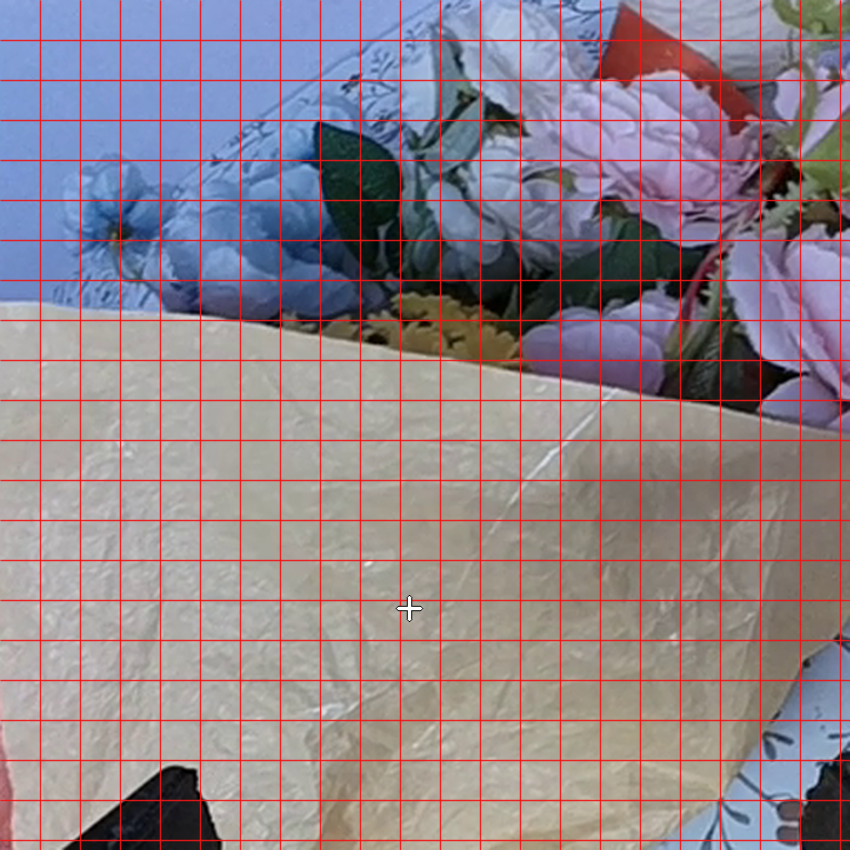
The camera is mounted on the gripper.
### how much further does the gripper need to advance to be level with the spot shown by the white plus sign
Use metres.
Roughly 0.084 metres.

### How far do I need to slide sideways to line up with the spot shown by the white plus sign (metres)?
0.024 metres left.

